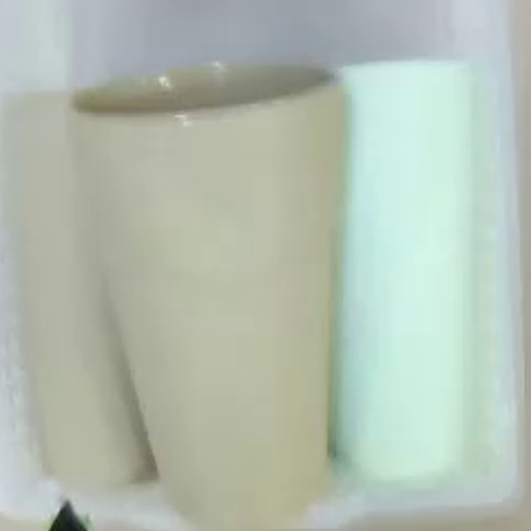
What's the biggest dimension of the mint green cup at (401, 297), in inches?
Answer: Approx. 6.2 in
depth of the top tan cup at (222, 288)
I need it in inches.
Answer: Approx. 9.5 in
